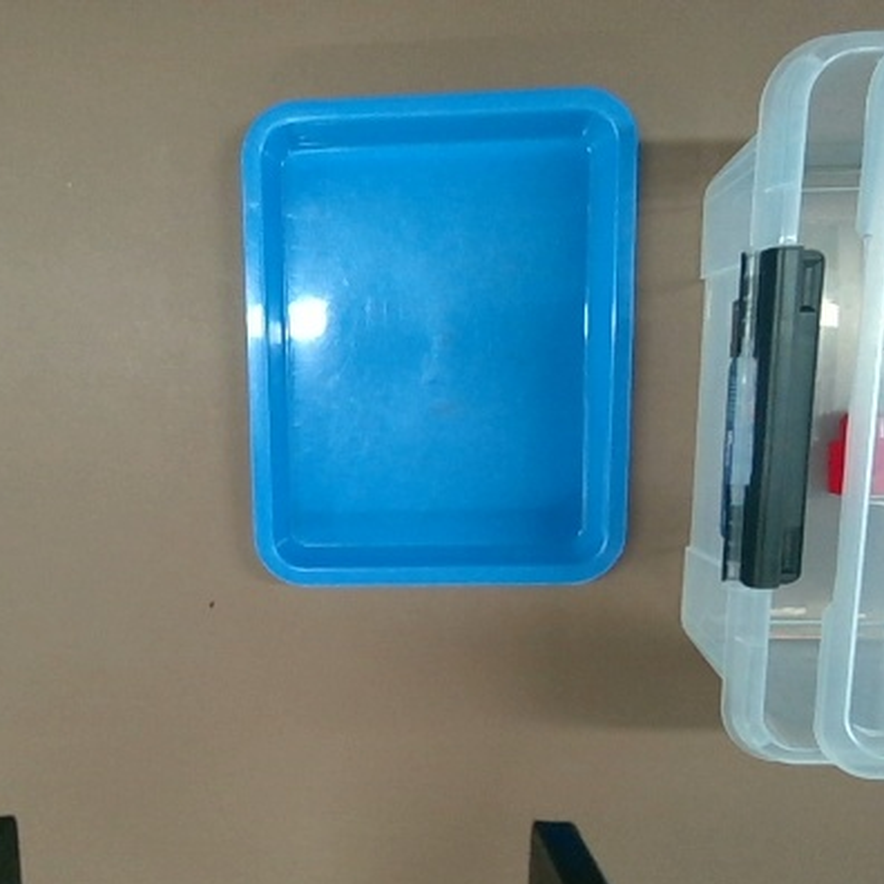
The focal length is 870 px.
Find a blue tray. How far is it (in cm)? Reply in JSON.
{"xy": [438, 239], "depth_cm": 61.2}
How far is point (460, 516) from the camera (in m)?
0.644
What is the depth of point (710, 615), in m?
0.593
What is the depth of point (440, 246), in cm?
61.3
